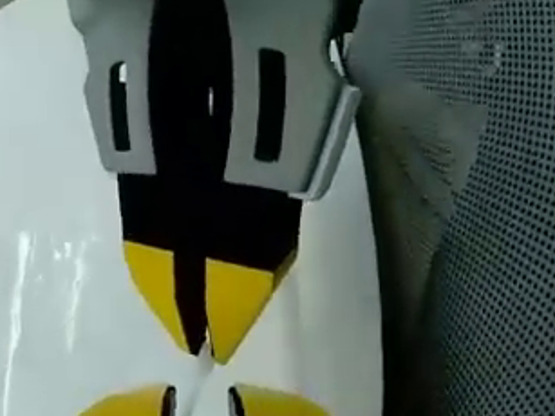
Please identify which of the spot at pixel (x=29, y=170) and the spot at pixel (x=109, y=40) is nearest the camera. The spot at pixel (x=109, y=40)
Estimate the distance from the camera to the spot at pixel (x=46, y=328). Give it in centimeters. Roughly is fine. About 22 centimetres
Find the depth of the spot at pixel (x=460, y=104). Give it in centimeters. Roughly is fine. About 17 centimetres
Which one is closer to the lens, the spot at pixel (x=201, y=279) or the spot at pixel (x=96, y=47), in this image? The spot at pixel (x=96, y=47)
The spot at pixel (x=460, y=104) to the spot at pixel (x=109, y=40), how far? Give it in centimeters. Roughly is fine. About 16 centimetres
